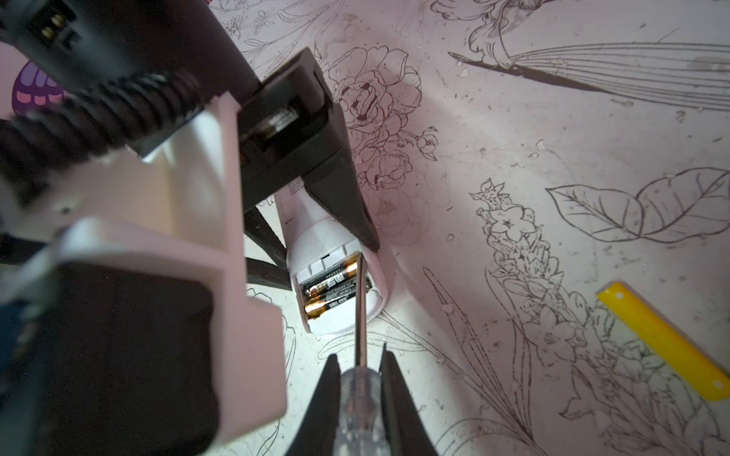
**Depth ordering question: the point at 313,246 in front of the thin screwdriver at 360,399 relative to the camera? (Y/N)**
N

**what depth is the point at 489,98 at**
about 166mm

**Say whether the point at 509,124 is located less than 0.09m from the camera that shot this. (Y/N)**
N

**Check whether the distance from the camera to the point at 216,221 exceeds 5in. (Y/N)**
N

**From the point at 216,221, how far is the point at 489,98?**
about 174mm

